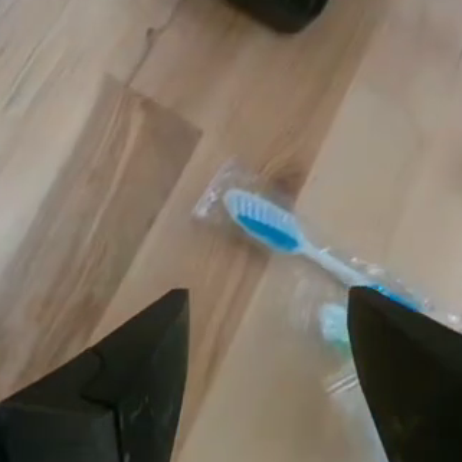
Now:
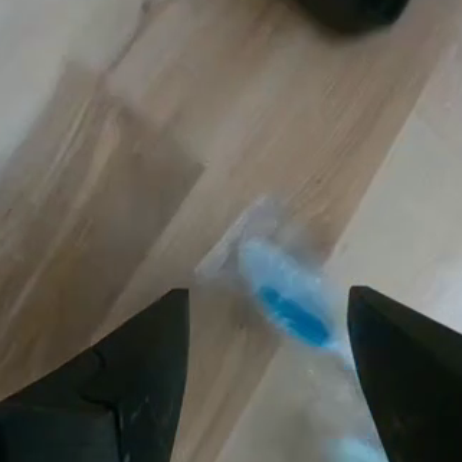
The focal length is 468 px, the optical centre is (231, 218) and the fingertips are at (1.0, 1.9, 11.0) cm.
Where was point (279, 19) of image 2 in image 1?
[242, 27]
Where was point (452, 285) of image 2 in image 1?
[413, 200]
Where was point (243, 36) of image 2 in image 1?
[218, 43]
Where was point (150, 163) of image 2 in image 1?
[164, 133]
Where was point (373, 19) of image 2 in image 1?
[304, 16]
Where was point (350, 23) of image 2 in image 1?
[289, 24]
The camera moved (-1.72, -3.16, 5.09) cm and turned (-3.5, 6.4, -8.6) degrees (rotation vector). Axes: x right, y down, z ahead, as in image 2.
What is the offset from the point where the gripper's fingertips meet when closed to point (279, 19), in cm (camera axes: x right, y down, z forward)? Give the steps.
In image 1: (242, 27)
Lens distortion: small
Without the rotation = (242, 27) rotated by (3.5, -6.4, 8.6) degrees = (221, -7)
Disparity in x = 221 - 279 = -58 px
Pixels from centre = 221 - 231 = -10 px
Depth = (focal length * move right - pixels from centre * move ahead) / disparity = (468 * (-1.72) - (-10) * 5.09) / (-58) = (-804.96 - (-50.9)) / (-58) = -754.06 / (-58) = 13.0 cm
Right of the camera = (x - centre x) * depth / focal length = (279 - 231) * 13.0 / 468 = 1.3 cm
Down from the camera = (y - centre y) * depth / focal length = (19 - 218) * 13.0 / 468 = -5.5 cm
Offset = (right, down, depth) - fingertips = (1.3, -5.5, 13.0) - (1.0, 1.9, 11.0) = (0.3, -7.4, 2.0) cm
Between the fingers? no
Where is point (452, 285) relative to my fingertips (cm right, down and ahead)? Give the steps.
In image 1: (413, 200)
Lens distortion: small
Without the rotation = (413, 200) rotated by (3.5, -6.4, 8.6) degrees = (358, 195)
Disparity in x = 358 - 452 = -94 px
Pixels from centre = 358 - 231 = 127 px
Depth = (focal length * move right - pixels from centre * move ahead) / disparity = (468 * (-1.72) - 127 * 5.09) / (-94) = (-804.96 - 646.43) / (-94) = -1451.39 / (-94) = 15.4 cm
Right of the camera = (x - centre x) * depth / focal length = (452 - 231) * 15.4 / 468 = 7.3 cm
Down from the camera = (y - centre y) * depth / focal length = (285 - 218) * 15.4 / 468 = 2.2 cm
Offset = (right, down, depth) - fingertips = (7.3, 2.2, 15.4) - (1.0, 1.9, 11.0) = (6.3, 0.3, 4.4) cm
Between the fingers? no
